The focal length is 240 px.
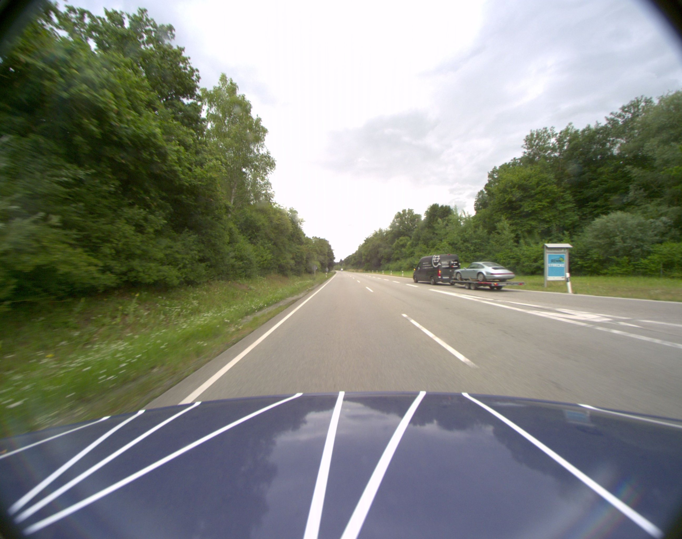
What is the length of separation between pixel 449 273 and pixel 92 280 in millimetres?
18825

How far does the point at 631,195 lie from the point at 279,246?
4060 centimetres

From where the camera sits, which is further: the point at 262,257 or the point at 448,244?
the point at 448,244

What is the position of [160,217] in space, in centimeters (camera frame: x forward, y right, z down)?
(950, -722, -215)

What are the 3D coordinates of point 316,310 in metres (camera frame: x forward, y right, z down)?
(9.75, -1.04, 1.56)

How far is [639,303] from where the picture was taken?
30.8 ft

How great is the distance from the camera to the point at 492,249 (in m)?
37.2

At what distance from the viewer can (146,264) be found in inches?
346

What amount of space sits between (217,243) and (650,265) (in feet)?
114

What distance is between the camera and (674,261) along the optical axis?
20.3m

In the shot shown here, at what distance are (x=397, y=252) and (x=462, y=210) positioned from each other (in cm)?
3312

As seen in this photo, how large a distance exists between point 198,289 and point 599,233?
3580cm

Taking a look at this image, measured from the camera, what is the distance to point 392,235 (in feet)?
258

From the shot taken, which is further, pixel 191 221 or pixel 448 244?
pixel 448 244

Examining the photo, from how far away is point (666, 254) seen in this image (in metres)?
20.8

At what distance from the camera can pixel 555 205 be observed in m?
34.7

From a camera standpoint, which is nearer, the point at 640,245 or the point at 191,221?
the point at 191,221

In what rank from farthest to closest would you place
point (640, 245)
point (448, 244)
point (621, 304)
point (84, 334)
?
point (448, 244)
point (640, 245)
point (621, 304)
point (84, 334)

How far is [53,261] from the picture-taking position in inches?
198

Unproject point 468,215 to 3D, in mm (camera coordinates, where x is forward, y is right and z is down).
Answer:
(39188, 20694, -9291)

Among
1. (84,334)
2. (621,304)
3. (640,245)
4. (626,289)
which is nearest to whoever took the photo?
(84,334)

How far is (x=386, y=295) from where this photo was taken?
47.0ft

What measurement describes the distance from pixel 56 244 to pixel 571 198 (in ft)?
158
